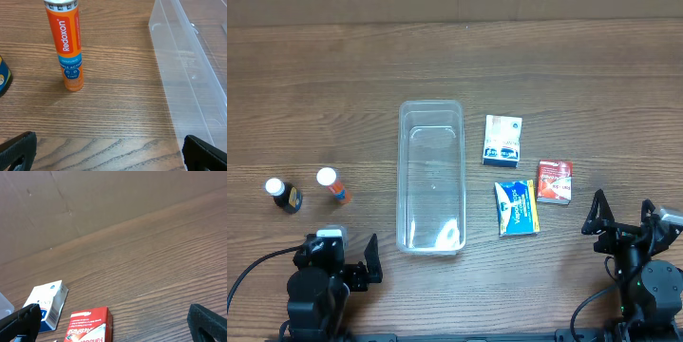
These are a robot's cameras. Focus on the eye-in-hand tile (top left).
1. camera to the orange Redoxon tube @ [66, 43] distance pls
14.8 centimeters
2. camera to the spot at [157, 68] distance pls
26.2 centimeters
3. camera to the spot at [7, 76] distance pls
20.2 centimeters
